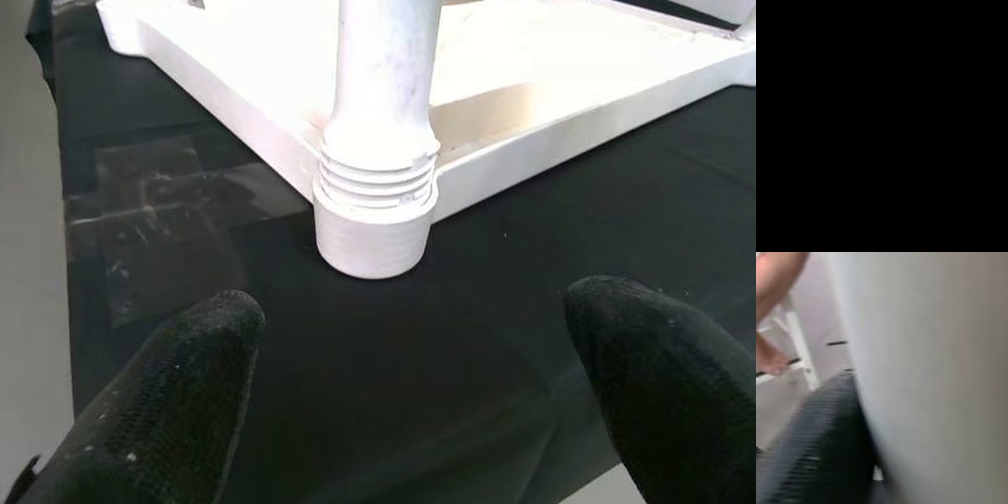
(1) Would you say the surface at <966, 347> is behind the surface at <855, 383>, depth-wise, from the camera's view?
Solution: No
(2) Please report the distance between the lens and the surface at <842, 252>.
Solution: Approximately 6.5 cm
(3) What's the spatial distance between the surface at <855, 422> and the surface at <859, 266>?
Solution: Approximately 2.9 cm
(4) Tell me the distance between the camera and the surface at <859, 266>.
Solution: Approximately 6.4 cm
(5) What's the z-distance of the surface at <927, 271> from the camera?
Solution: Approximately 6.1 cm
(6) distance from camera to the surface at <855, 422>?
Solution: Approximately 8.0 cm
(7) Find the distance between the surface at <968, 486> and the camera.
Solution: Approximately 7.8 cm
